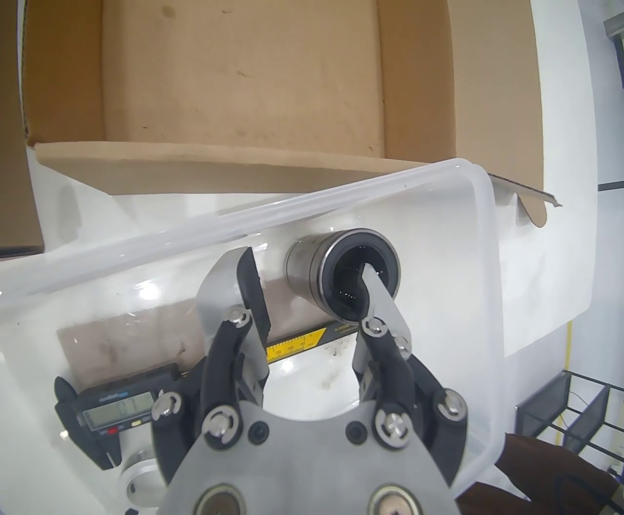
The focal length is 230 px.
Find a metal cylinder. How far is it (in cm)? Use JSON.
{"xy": [323, 265], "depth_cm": 11.7}
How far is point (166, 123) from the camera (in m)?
0.143
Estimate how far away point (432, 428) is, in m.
0.067
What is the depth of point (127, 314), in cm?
14.8
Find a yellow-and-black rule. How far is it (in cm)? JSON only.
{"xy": [325, 333], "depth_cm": 19.2}
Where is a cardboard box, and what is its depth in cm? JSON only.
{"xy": [142, 95], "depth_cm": 13.6}
